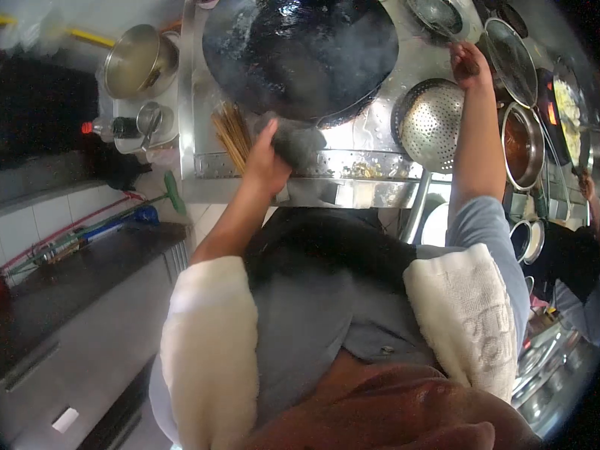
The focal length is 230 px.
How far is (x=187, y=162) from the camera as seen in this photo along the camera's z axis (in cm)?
64.3

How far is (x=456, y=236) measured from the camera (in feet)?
0.877

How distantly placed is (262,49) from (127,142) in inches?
25.62

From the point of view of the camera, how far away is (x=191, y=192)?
26.89 inches

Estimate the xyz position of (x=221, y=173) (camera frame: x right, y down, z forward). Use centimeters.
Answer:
(-23.9, -15.8, 66.1)

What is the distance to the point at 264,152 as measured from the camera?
0.368 m

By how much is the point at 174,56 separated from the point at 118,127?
0.317 meters

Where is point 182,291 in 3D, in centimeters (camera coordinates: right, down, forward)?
(-10.7, 6.3, 18.9)

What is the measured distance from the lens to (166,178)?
4.522 ft

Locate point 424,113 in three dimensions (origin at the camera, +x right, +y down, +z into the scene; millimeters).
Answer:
(357, -298, 516)

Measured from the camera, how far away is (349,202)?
60.9cm

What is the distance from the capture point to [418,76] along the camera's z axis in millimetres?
519

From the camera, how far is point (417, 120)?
0.528m

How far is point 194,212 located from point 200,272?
1.386 meters

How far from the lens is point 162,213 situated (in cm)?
145.3

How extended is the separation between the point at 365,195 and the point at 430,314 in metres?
0.486
